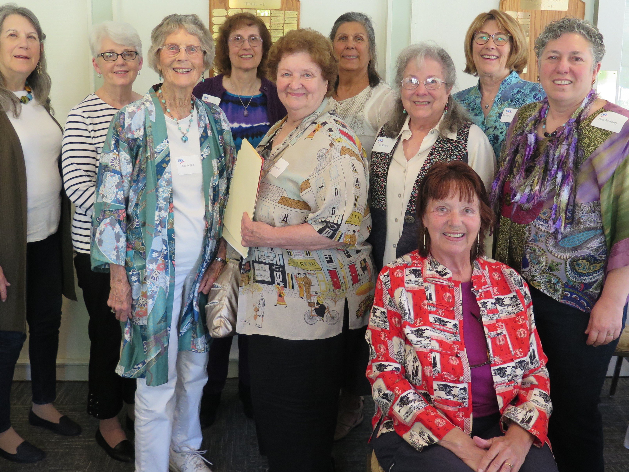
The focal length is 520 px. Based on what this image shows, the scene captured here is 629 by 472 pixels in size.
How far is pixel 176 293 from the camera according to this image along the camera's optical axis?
201 centimetres

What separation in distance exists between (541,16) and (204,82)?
2.02 meters

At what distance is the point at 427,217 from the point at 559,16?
7.11 feet

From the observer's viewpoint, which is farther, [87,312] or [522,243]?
[87,312]

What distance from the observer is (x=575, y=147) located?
5.62 feet

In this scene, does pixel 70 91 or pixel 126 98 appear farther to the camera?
pixel 70 91

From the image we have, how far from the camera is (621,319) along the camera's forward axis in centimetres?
169

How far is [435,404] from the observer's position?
1617 millimetres

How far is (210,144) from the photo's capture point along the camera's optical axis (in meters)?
2.02

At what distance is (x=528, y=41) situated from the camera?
123 inches

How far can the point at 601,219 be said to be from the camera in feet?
5.57

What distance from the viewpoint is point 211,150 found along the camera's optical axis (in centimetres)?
201

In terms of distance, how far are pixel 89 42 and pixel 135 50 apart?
331 millimetres

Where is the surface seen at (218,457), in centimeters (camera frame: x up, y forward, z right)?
(-106, 246, -46)

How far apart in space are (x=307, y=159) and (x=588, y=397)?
4.09 feet

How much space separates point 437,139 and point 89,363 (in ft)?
6.13

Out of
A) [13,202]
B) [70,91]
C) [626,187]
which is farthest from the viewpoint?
[70,91]

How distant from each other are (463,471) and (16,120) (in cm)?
224

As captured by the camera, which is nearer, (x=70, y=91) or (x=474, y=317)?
(x=474, y=317)

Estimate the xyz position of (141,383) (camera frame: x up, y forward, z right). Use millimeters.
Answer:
(-577, 2015, -677)

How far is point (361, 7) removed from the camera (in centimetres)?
304

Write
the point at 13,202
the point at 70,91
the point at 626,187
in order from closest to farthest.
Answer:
the point at 626,187, the point at 13,202, the point at 70,91

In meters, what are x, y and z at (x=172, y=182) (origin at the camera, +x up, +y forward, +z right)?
(0.20, 1.91, -0.53)
